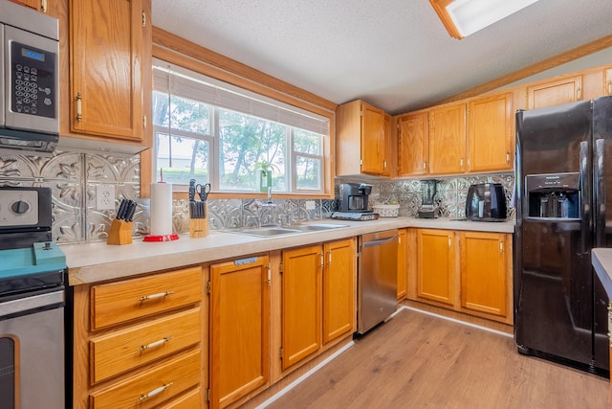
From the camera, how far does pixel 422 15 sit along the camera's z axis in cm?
185

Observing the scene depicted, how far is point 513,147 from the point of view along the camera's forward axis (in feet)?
8.36

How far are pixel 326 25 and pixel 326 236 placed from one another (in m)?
1.37

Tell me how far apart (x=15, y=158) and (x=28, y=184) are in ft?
0.39

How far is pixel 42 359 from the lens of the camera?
0.82 meters

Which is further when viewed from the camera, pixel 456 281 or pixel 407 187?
pixel 407 187

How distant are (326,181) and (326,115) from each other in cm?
68

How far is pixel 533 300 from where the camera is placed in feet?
6.57

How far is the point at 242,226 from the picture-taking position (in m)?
2.14

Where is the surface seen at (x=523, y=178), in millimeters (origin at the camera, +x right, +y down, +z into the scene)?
(1547, -184, 2008)

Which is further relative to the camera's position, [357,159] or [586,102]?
[357,159]

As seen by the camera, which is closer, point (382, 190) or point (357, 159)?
point (357, 159)

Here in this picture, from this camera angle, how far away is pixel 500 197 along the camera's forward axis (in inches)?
103

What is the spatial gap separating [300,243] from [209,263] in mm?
585

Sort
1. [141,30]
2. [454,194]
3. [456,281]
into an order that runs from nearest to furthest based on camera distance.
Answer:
[141,30]
[456,281]
[454,194]

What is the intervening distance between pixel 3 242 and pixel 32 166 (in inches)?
15.0

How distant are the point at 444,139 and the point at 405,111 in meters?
0.74

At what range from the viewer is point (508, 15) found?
1.92 metres

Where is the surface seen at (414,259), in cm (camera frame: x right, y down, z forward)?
(111, 56, 289)

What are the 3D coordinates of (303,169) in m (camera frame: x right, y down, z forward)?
(-0.02, -0.35, 2.77)

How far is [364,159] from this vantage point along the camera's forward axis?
289cm

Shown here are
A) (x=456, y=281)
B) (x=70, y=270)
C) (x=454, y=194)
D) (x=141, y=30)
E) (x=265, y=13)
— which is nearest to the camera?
(x=70, y=270)

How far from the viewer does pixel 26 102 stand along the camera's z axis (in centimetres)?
102
